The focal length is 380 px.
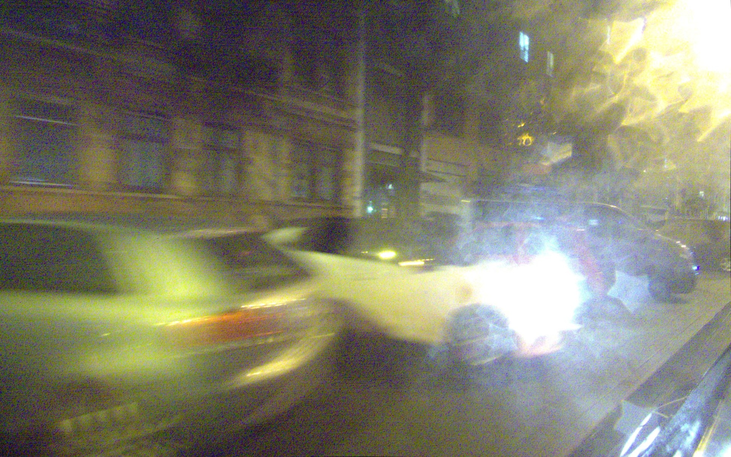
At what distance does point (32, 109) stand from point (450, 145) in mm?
15407

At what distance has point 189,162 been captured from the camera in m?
10.5

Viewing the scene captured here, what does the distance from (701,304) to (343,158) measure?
10618 mm

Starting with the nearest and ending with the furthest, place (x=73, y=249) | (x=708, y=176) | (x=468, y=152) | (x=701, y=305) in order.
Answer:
(x=73, y=249) → (x=701, y=305) → (x=468, y=152) → (x=708, y=176)

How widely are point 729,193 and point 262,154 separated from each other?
329 feet

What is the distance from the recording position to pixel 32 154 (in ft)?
40.7

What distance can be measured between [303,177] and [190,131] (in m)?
6.91

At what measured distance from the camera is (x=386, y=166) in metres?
16.0

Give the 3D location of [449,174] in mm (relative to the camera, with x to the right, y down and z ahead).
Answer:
(4353, -2306, 18500)

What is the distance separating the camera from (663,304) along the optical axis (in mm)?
7155

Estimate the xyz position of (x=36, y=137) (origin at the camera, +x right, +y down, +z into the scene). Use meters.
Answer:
(-10.70, -2.76, 12.48)

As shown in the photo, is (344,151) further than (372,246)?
Yes

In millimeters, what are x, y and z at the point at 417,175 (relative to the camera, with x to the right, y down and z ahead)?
(2173, -1799, 14504)

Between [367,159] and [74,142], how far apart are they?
357 inches

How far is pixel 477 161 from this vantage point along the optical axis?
19.7 m

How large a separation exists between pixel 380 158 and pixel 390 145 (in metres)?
0.77

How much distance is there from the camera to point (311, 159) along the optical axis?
13.4 metres

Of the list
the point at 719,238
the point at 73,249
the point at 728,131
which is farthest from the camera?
the point at 728,131

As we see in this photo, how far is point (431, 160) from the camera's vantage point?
1755 cm

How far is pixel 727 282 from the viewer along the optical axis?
33.0 ft

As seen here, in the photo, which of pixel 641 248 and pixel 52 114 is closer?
pixel 641 248

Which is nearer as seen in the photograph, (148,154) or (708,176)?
(148,154)

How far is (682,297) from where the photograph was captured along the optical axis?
793cm
